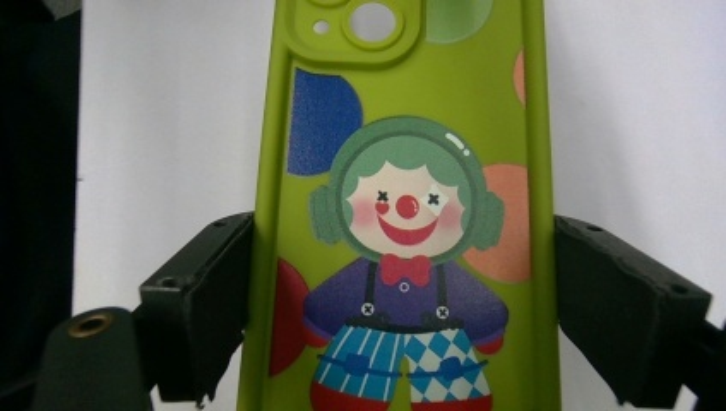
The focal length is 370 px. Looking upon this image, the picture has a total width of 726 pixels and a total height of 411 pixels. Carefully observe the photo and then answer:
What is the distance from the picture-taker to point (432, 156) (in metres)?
0.082

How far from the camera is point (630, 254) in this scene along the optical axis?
0.066 metres

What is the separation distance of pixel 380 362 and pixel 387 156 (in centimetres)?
4.3

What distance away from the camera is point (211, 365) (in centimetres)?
6.6

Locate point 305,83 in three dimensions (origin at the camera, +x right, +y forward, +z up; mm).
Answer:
(-13, 87, 29)

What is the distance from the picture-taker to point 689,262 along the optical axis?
16.2cm

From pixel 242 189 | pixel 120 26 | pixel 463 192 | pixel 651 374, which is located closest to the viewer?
pixel 651 374

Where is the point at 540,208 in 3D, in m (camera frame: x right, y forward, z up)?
(0.038, 0.079, 0.000)

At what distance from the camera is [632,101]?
7.16 inches

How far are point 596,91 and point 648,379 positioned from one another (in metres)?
0.167

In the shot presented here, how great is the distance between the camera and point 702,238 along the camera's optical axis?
165 mm

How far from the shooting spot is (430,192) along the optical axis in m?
0.081

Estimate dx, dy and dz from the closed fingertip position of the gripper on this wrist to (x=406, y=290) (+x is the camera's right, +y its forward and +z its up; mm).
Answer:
(0, -35, -9)

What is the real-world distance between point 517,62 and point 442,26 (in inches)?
0.77

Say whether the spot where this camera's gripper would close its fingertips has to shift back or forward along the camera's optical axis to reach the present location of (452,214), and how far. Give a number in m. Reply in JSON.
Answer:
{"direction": "back", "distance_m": 0.032}

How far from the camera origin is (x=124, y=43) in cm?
20.1

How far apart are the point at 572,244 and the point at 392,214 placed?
0.119 ft

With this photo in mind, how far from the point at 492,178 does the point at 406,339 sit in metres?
0.039

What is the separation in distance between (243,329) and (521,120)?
7.6 cm

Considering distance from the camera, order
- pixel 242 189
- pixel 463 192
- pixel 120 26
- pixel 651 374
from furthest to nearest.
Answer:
pixel 120 26 > pixel 242 189 > pixel 463 192 > pixel 651 374

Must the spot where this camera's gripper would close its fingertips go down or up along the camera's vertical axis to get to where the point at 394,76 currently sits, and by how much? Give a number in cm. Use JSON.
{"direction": "up", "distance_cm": 3.8}

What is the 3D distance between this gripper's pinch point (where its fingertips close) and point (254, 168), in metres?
0.095

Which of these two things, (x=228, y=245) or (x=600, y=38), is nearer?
(x=228, y=245)

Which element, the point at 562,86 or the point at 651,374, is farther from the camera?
the point at 562,86

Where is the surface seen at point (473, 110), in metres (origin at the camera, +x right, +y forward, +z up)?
(0.025, 0.084, 0.022)

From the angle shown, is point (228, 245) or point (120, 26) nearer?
point (228, 245)

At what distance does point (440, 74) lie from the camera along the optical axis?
3.38 inches
